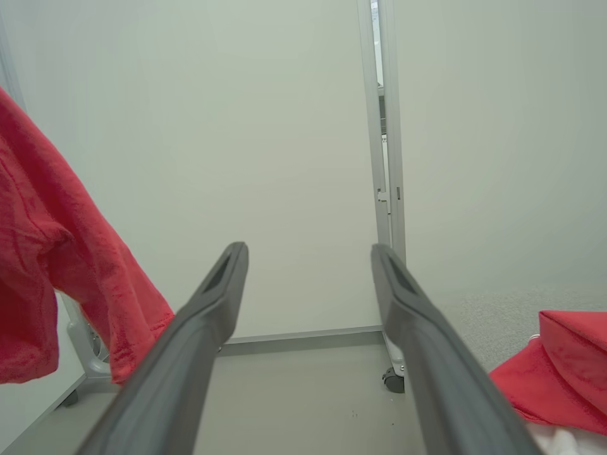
Input: Straight-line distance, pixel (288, 145) to pixel (40, 419) in centimetres?
Output: 95.6 cm
Input: Distance of pixel (175, 425) from the lens in centimetres?
Output: 5.9 cm
Input: How far do you reckon pixel (553, 23) is from pixel (175, 425) in centimetres?
Output: 105.5 cm
Input: What is the distance between the camera and pixel (511, 27) in centimetres?
Output: 73.1 cm
Input: How far from the camera would you say pixel (40, 419) is in centimetres?
Output: 74.2 cm
Input: How far are pixel (537, 148) and pixel (511, 27) from each other in centimetres?
Output: 30.3 cm
Input: Where along the depth axis is pixel (288, 145), counting from the camera in centimetres?
Output: 83.4 cm
